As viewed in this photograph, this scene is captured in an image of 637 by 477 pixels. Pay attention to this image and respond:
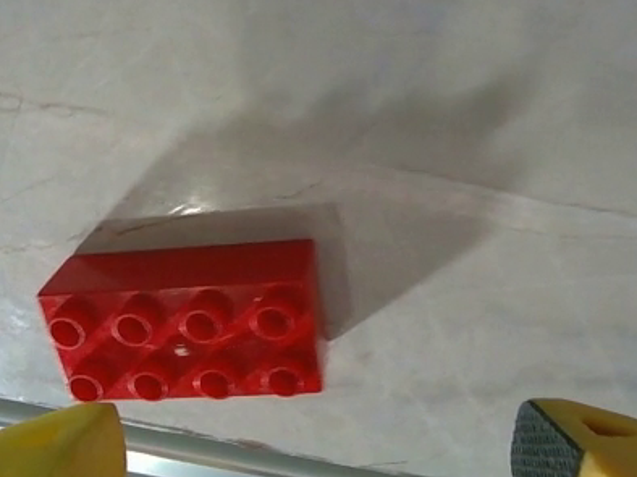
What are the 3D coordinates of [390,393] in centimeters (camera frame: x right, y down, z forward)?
(2.0, 4.2, 17.6)

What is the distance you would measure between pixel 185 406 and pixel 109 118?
0.09 meters

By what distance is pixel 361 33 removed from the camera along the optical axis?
0.431 feet

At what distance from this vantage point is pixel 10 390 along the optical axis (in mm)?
187

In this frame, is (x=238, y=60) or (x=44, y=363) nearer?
(x=238, y=60)

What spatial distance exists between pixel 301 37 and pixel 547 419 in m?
0.09

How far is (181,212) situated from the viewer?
0.15 metres

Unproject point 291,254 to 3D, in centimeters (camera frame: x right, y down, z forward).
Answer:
(-0.6, 0.4, 15.1)

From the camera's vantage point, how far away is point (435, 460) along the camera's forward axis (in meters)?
0.19

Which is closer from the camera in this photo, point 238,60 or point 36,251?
point 238,60

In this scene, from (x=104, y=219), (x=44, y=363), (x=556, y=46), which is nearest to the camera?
(x=556, y=46)

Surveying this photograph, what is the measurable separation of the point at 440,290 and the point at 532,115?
48 millimetres

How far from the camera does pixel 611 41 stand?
0.13 m

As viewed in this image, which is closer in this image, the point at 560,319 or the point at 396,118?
the point at 396,118

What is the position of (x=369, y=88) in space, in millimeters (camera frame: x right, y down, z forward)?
(11, -33, 137)

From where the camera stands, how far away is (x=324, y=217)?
152 millimetres

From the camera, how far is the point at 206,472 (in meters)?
0.20

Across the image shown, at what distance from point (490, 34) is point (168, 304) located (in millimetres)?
92

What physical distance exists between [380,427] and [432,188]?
74mm

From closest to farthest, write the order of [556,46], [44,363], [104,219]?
[556,46]
[104,219]
[44,363]

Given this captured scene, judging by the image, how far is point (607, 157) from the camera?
140mm

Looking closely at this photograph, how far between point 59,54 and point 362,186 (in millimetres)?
75

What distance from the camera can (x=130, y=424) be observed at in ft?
0.62
